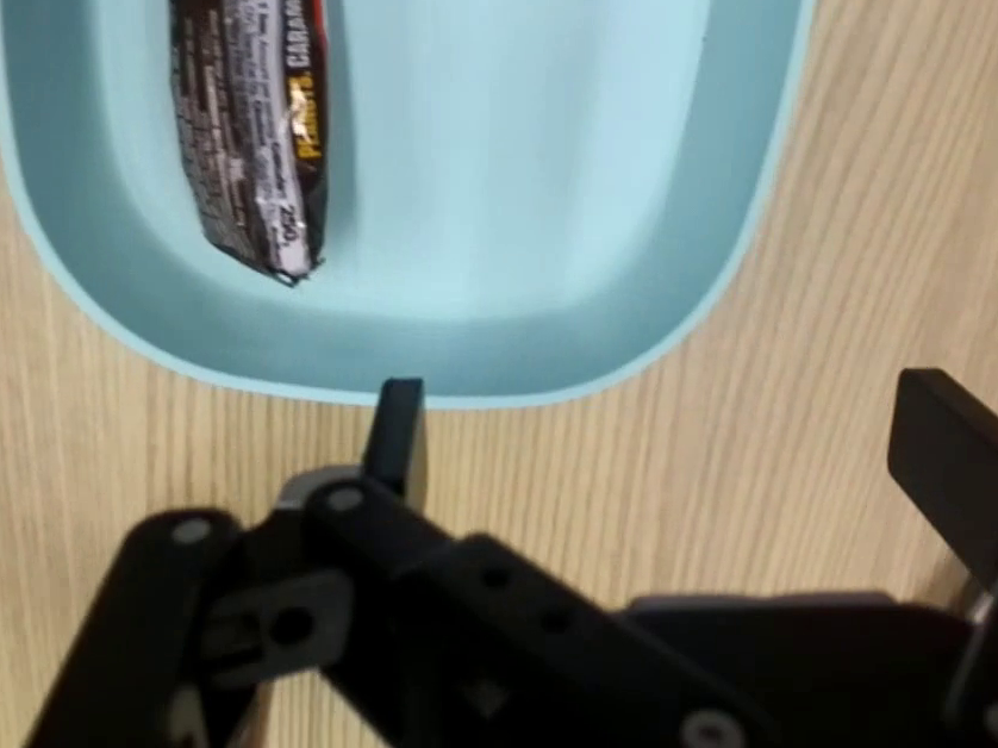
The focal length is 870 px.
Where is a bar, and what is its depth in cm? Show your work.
Pixel: (250, 82)
Endpoints: (172, 90), (327, 85)
Size in the image = √((327 − 172)² + (90 − 85)²) = 155 px
Actual size ≈ 3.5 cm
Distance from the camera = focal length × actual size ÷ size in the image = 870 × 3.5 ÷ 155 = 19.6 cm
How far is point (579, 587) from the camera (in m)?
0.29
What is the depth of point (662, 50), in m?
0.24
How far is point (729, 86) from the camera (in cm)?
22.9
